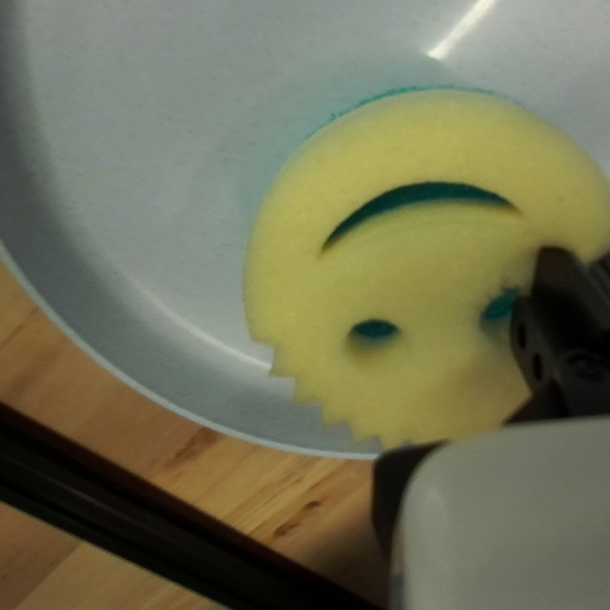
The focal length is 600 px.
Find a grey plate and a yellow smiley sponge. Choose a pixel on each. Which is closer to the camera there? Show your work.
Grey plate: pixel (127, 109), depth: about 16.6 cm
Yellow smiley sponge: pixel (421, 197), depth: about 14.5 cm
Compare the depths: 14.5 < 16.6
Closer: yellow smiley sponge
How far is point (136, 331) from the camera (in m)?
0.189
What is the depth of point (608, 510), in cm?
6.6
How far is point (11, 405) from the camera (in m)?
0.212
